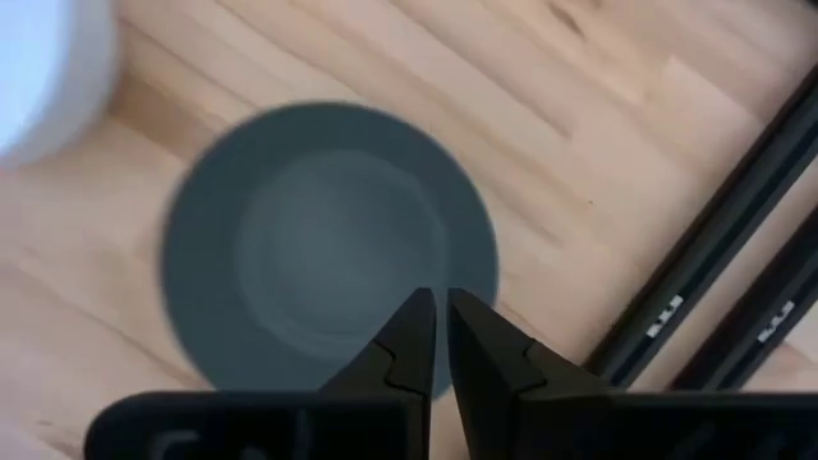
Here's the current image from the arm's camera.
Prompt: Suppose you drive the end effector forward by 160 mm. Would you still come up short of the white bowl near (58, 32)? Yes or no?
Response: No.

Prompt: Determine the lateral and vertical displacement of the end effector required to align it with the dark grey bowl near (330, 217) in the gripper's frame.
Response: It's 57 mm to the left and 24 mm down in the gripper's frame.

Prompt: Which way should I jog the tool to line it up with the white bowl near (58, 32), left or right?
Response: Left, that's it.

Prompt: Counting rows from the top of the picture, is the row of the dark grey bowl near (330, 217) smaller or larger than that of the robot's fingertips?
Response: The row number is smaller for the dark grey bowl near (330, 217).

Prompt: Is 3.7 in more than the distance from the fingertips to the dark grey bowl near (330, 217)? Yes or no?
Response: No.

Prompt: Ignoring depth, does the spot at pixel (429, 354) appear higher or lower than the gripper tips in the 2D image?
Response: In the 2D image, the spot at pixel (429, 354) appears lower than the gripper tips.

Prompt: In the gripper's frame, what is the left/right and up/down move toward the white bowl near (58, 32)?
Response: To center the white bowl near (58, 32) on the tool axis, the gripper moves 171 mm to the left and 76 mm up.

